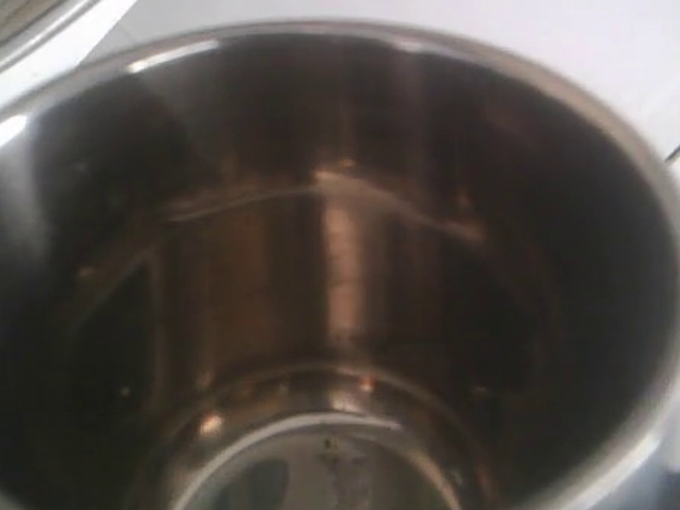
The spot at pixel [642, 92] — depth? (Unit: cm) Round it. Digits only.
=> 88
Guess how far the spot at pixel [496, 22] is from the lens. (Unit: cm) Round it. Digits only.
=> 86
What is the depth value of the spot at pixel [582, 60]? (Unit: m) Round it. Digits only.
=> 0.87
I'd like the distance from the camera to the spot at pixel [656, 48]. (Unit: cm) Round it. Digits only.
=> 88
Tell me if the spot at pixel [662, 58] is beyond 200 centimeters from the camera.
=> Nope.
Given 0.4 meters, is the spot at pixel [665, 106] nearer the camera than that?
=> Nope.
